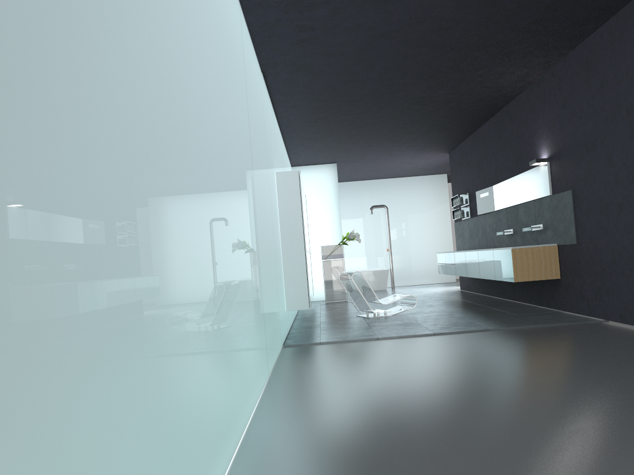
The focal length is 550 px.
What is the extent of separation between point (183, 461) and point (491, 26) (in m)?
6.30

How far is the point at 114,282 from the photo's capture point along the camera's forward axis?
1608 mm

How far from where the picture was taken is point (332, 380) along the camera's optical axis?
16.9 ft

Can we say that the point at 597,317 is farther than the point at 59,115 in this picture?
Yes

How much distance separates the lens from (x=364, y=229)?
19.0 metres

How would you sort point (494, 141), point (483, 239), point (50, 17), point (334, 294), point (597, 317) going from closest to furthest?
point (50, 17) < point (597, 317) < point (494, 141) < point (483, 239) < point (334, 294)

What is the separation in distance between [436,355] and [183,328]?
165 inches

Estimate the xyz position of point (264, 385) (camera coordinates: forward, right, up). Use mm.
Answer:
(5028, -485, -1249)

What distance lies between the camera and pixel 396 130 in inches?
468

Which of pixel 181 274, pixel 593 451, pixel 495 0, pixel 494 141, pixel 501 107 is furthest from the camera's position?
pixel 494 141

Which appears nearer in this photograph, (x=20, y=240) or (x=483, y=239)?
(x=20, y=240)

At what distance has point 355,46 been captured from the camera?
6944mm

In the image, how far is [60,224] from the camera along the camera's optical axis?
1303 mm

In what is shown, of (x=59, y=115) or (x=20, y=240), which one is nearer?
(x=20, y=240)

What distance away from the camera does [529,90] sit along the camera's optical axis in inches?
367

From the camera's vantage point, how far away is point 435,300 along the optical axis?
1256cm

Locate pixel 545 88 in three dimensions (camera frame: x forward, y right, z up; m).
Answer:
(8.72, 3.62, 2.56)

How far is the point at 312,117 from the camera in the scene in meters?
10.2

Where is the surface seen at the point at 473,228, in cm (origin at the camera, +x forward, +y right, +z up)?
(1326, 379, 51)

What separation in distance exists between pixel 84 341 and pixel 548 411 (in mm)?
3251

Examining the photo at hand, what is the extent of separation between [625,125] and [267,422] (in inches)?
218

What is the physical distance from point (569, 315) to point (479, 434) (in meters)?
5.60

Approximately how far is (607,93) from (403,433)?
5616 millimetres
